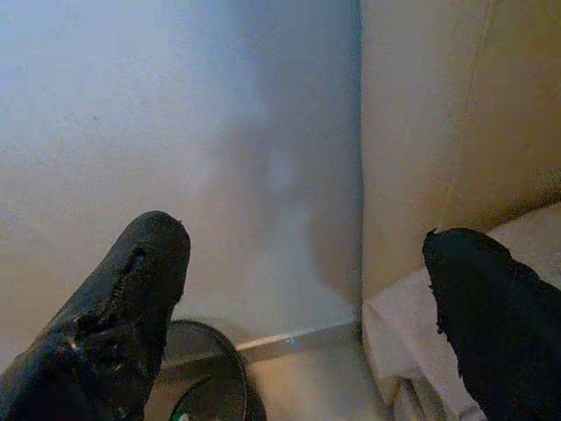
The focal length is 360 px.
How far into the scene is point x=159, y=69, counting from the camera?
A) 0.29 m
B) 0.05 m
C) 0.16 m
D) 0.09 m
A) 0.29 m
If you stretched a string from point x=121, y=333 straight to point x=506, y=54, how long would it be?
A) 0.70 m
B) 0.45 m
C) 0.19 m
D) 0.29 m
C) 0.19 m
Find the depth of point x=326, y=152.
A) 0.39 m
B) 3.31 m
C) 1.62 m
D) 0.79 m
A) 0.39 m
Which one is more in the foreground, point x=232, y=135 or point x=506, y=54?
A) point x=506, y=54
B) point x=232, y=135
A) point x=506, y=54
